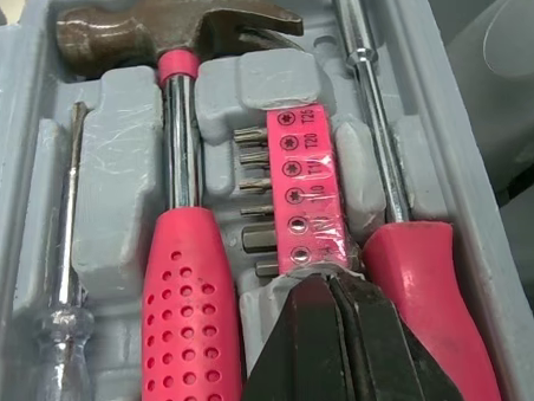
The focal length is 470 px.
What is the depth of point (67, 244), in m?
0.106
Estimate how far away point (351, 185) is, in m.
0.111
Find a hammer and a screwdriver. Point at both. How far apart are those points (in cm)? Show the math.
Hammer: at (176, 28), depth ≈ 12.9 cm
Screwdriver: at (408, 256), depth ≈ 10.0 cm
Offset in the image plane ≈ 8.5 cm
Depth offset = 12.9 - 10.0 = 2.9 cm
Distance = √(offset in the image plane² + depth offset²) = √(8.5² + 2.9²) = 9.0 cm
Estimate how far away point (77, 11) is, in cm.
13.3
